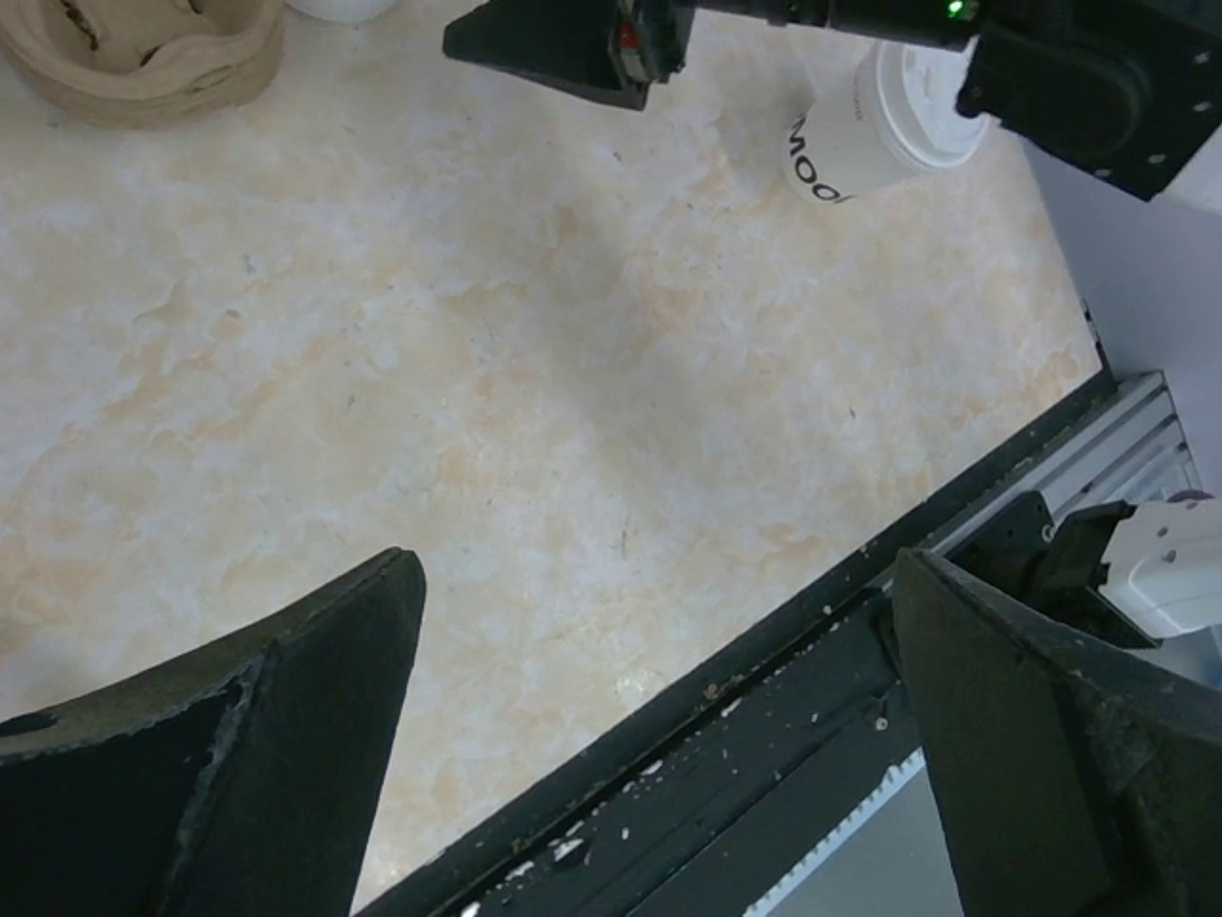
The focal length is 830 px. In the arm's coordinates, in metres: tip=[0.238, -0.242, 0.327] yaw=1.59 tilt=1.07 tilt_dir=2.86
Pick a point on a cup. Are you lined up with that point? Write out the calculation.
Cup: at (881, 132)
Spot straight below the gripper: (371, 562)
Error right in the picture ≈ 0.254 m
Error up in the picture ≈ 0.246 m
Picture right, in the arm's axes = (cos(yaw), sin(yaw)) = (cos(1.59), sin(1.59)) = (-0.019, 1.000)
Picture up, in the arm's axes = (-sin(yaw), cos(yaw)) = (-1.000, -0.019)
Move = error right × picture right + error up × picture up = 0.254 × (-0.019, 1.000) + 0.246 × (-1.000, -0.019) = (-0.251, 0.249) m
New position = tip + move = (0.238, -0.242) + (-0.251, 0.249) = (-0.013, 0.007) m
Length of the move = √((-0.251)² + 0.249²) = 0.354 m
Lined up (within 0.02 m)? 0.354 ≥ 0.02, so no
